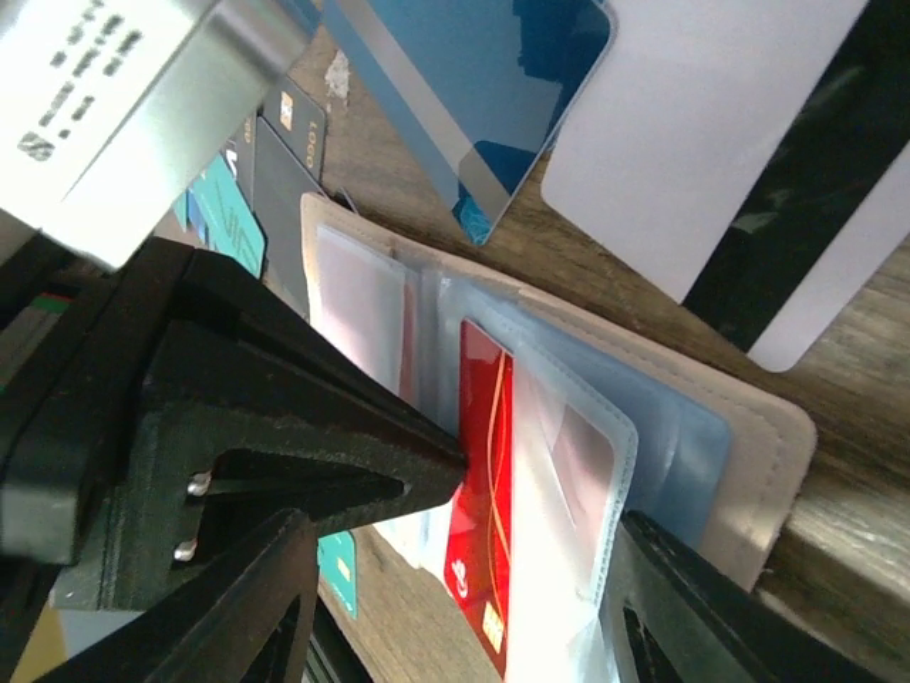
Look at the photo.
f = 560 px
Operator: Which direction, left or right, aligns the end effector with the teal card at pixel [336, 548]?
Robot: Compared with the jaws, the teal card at pixel [336, 548] is off to the left.
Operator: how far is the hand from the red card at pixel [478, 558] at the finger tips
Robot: The gap from the gripper tips to the red card at pixel [478, 558] is around 0.050 m.
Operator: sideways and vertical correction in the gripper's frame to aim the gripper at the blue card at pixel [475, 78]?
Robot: In gripper coordinates, pointing the fingers straight at the blue card at pixel [475, 78] calls for a shift of 0.002 m right and 0.072 m up.
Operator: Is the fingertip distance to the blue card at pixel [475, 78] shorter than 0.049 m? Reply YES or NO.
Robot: NO.
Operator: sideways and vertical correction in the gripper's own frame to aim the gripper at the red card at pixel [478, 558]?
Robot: The alignment correction needed for the red card at pixel [478, 558] in the gripper's own frame is 0.005 m right and 0.038 m down.
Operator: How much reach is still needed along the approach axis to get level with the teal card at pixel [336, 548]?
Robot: Depth-wise, along the approach, the teal card at pixel [336, 548] lies in front of the fingers by 0.118 m.
